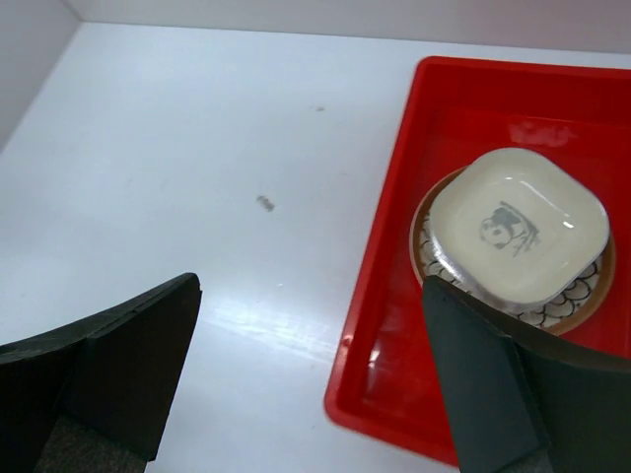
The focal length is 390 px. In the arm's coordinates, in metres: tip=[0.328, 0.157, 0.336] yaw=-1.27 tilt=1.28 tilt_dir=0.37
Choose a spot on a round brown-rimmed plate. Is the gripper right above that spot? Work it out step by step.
Round brown-rimmed plate: pixel (584, 296)
Spot straight below the gripper: (384, 358)
Offset right in the picture ≈ 0.205 m
Offset up in the picture ≈ 0.054 m
Picture right, in the arm's axes = (cos(yaw), sin(yaw)) = (cos(-1.27), sin(-1.27)) = (0.296, -0.955)
Picture up, in the arm's axes = (-sin(yaw), cos(yaw)) = (0.955, 0.296)
Move = offset right × picture right + offset up × picture up = 0.205 × (0.296, -0.955) + 0.054 × (0.955, 0.296) = (0.112, -0.180) m
New position = tip + move = (0.328, 0.157) + (0.112, -0.180) = (0.440, -0.023) m
Length of the move = √(0.112² + (-0.180)²) = 0.212 m
Lined up (within 0.02 m)? 0.212 ≥ 0.02, so no
